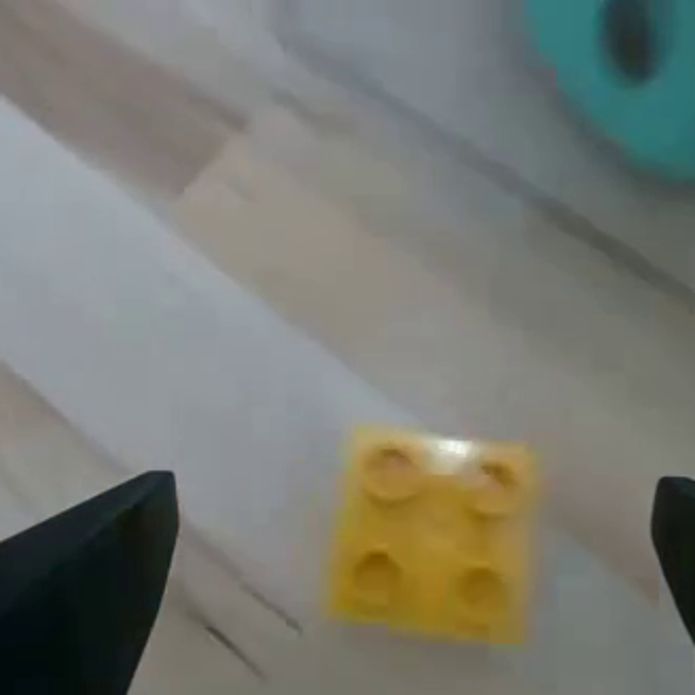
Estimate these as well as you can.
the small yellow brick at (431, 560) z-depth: 110 mm
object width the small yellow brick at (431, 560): 31 mm
